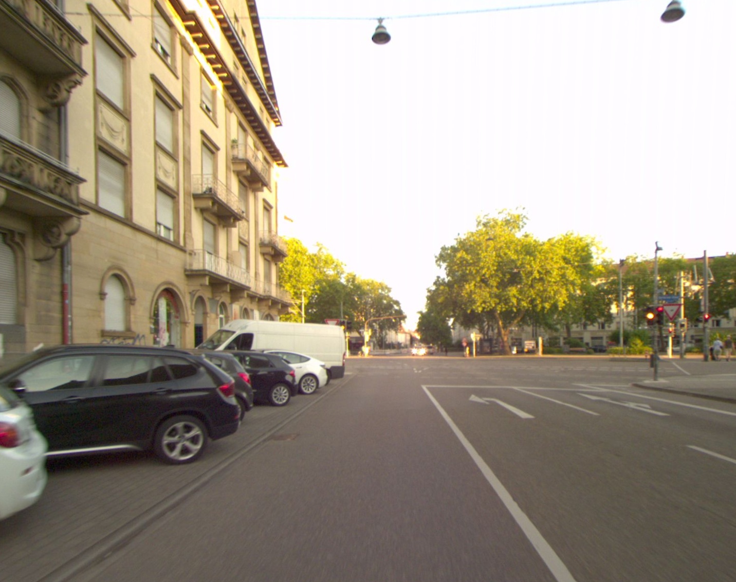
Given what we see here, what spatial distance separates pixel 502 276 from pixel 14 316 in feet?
206

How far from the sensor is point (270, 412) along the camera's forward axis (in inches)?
457

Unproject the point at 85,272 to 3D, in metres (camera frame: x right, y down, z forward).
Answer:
(-8.07, -0.45, 14.16)

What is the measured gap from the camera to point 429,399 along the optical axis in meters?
13.9

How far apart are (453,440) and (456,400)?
223 inches

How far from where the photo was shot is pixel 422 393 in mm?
15782

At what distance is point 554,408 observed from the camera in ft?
36.4

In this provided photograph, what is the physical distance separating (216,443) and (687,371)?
26.3m

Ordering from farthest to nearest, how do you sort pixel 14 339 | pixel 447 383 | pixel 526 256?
pixel 526 256, pixel 447 383, pixel 14 339

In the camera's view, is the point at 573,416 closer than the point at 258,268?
Yes

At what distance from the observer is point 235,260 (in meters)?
26.6

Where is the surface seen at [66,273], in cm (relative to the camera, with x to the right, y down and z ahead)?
(-810, -40, 1333)

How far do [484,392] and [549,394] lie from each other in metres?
2.17

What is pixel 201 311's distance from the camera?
2264 cm

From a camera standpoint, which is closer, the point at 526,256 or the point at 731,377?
the point at 731,377

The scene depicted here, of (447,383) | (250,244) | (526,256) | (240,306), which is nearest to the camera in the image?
(447,383)

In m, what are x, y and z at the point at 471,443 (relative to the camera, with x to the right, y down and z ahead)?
(1.76, 2.56, 7.50)

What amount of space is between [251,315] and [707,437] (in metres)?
25.1

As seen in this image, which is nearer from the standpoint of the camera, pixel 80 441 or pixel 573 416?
pixel 80 441

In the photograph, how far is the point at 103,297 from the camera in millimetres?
14738

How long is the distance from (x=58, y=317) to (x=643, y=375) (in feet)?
80.9

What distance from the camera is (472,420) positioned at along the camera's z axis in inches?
384

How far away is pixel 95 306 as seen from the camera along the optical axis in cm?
1444
